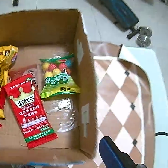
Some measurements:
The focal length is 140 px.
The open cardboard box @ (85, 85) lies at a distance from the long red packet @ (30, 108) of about 4.4 in.
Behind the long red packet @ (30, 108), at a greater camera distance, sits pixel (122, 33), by 45.7 in.
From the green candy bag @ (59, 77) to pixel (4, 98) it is 5.0 in.
